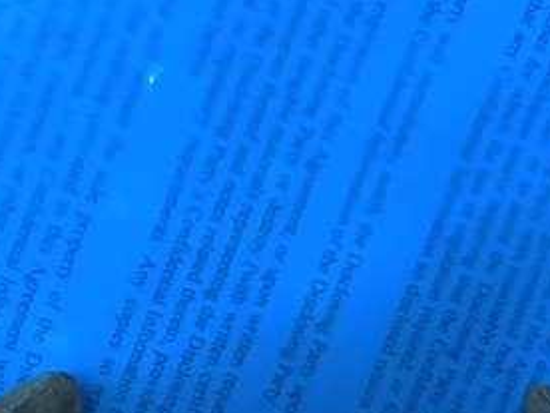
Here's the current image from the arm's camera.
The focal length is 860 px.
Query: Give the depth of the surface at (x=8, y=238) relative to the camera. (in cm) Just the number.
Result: 15.3
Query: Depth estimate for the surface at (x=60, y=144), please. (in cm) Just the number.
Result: 15.3
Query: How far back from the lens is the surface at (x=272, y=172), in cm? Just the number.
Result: 15.7
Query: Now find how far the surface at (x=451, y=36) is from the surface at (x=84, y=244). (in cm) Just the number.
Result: 7.6
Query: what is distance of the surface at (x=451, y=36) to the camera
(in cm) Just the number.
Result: 15.9
